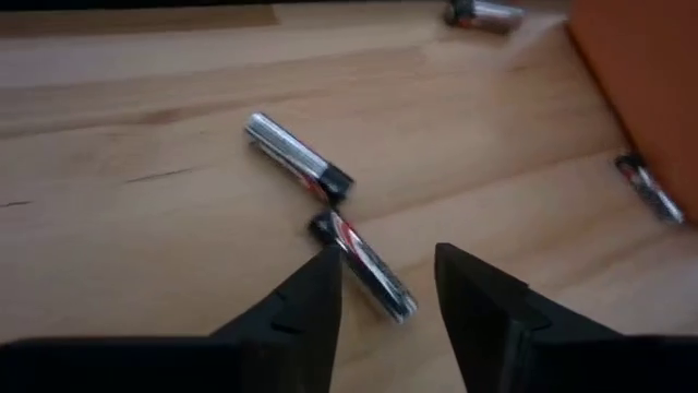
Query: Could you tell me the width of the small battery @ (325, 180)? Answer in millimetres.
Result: about 12 millimetres
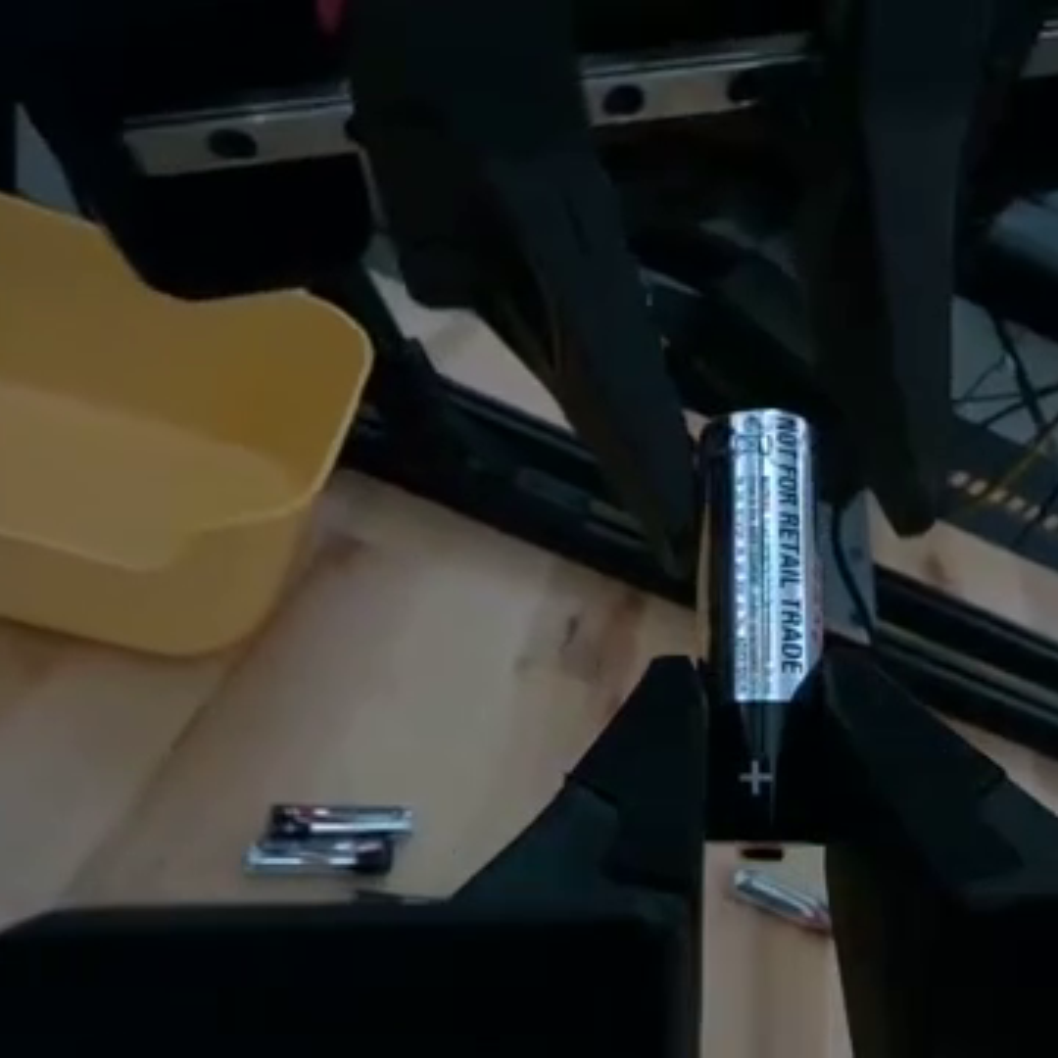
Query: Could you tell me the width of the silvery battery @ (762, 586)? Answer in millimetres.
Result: about 13 millimetres
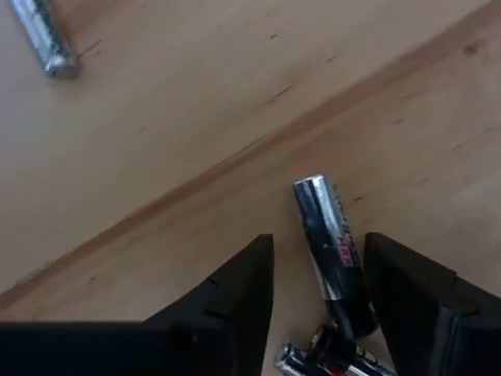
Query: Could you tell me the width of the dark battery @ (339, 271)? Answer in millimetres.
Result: about 12 millimetres
